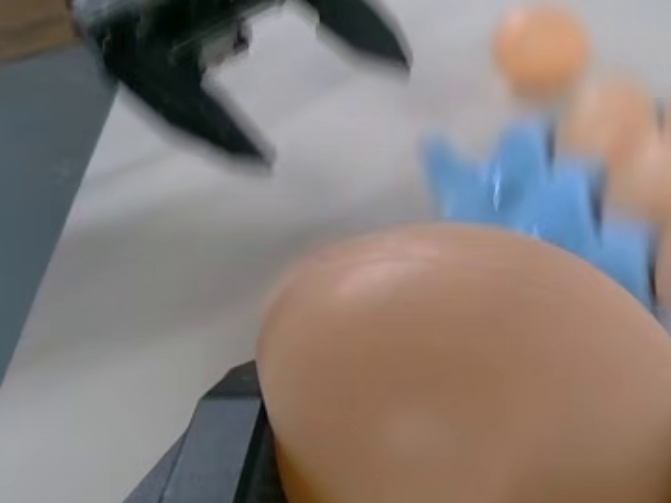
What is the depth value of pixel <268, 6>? roughly 12.0 inches
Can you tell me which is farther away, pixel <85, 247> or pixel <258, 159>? pixel <85, 247>
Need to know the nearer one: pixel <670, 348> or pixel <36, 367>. pixel <670, 348>
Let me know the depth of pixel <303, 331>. roughly 3.0 inches
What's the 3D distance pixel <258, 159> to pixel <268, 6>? roughly 3.0 inches
